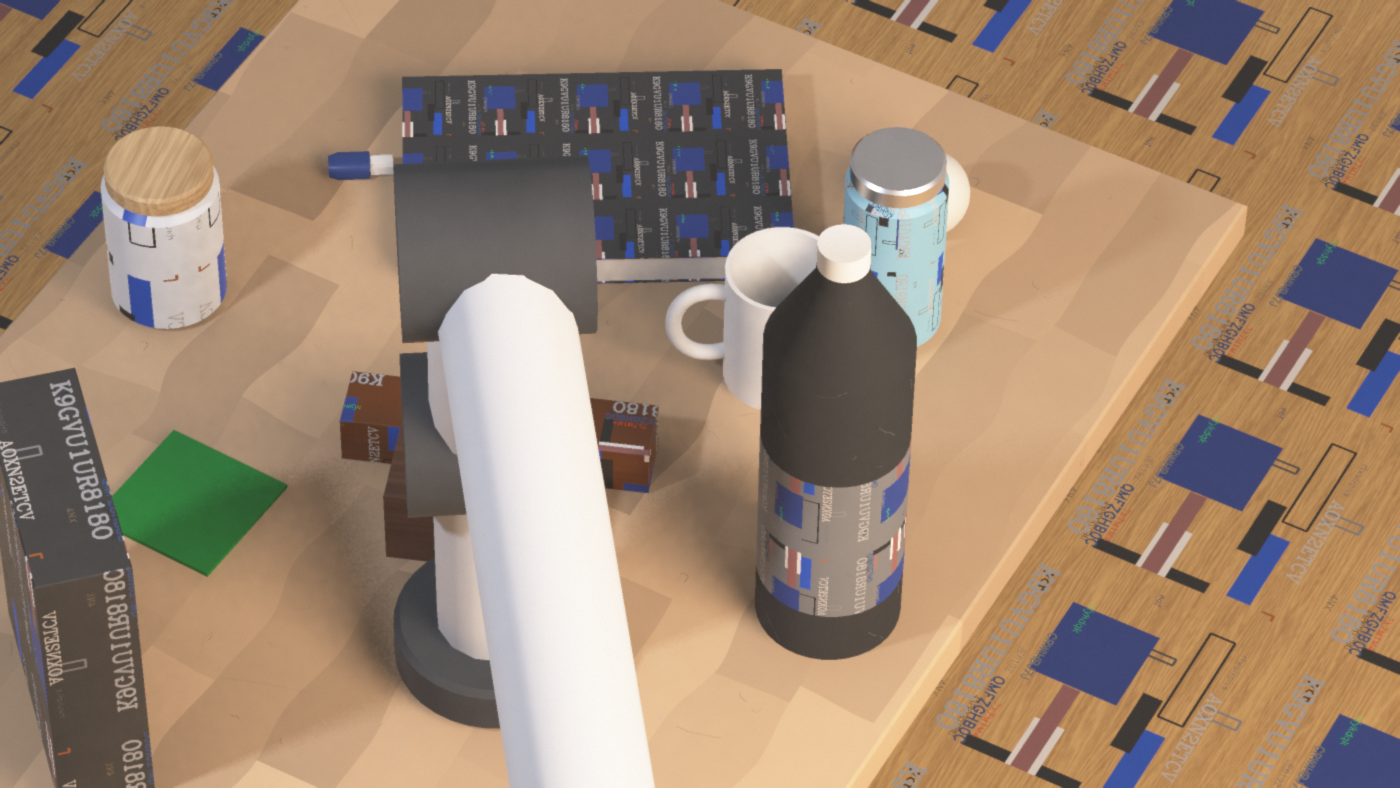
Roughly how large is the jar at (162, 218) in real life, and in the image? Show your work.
True span ≈ 12.9 cm
Opposite edges: (155, 127), (171, 328)
Span in pixels = √((171 - 155)² + (328 - 127)²) = 202 px
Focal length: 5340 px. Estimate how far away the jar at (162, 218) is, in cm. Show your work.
Distance from the camera = focal length × true span / span in pixels = 5340 × 12.9 / 202 = 341.0 cm
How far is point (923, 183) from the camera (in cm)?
325.0
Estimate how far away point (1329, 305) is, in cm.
454.3
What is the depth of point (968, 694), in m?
4.250
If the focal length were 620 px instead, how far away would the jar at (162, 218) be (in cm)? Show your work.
Distance from the camera = focal length × true span / span in pixels = 620 × 12.9 / 202 = 39.6 cm
